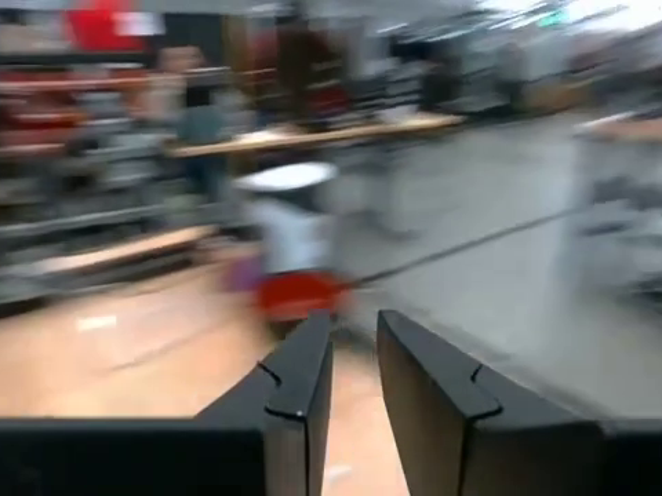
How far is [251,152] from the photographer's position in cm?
236.4

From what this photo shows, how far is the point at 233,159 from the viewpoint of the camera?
100.73 inches

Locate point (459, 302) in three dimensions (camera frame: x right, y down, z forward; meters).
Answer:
(0.646, 0.275, 2.277)

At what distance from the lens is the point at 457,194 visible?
3904 mm

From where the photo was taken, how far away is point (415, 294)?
2368 millimetres

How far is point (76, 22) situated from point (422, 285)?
6.751ft

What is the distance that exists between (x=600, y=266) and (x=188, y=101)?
2.40 metres

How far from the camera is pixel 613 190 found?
2.27 meters

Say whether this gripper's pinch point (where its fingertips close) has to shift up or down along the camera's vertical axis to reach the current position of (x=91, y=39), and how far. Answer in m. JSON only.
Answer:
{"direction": "up", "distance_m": 0.926}

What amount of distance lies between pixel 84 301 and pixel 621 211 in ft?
8.85

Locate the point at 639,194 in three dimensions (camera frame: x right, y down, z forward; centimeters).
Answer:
(147.9, -25.5, 219.9)

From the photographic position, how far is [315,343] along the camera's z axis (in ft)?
0.28

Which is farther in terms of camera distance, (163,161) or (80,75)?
(163,161)

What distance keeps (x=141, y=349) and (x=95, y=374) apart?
0.06 metres

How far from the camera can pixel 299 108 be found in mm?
2819

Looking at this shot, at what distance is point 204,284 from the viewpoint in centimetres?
65.2

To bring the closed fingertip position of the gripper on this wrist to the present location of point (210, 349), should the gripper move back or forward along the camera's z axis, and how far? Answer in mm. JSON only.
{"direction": "forward", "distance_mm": 394}

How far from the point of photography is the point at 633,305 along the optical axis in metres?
2.18

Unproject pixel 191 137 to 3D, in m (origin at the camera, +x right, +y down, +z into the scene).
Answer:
(-0.690, -0.545, 2.157)

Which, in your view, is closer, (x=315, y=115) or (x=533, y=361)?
(x=533, y=361)

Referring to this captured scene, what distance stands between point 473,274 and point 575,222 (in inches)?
46.92

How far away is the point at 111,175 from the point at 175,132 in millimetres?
372

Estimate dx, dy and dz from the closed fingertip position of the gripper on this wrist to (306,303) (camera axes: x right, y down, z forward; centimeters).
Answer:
(-3.4, 4.6, 41.3)

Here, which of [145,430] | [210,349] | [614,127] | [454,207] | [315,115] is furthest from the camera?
[454,207]

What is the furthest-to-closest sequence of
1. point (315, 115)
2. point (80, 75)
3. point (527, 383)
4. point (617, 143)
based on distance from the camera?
point (315, 115)
point (617, 143)
point (80, 75)
point (527, 383)

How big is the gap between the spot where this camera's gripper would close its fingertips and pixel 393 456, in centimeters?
29.9

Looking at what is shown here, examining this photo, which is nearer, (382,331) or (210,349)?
(382,331)
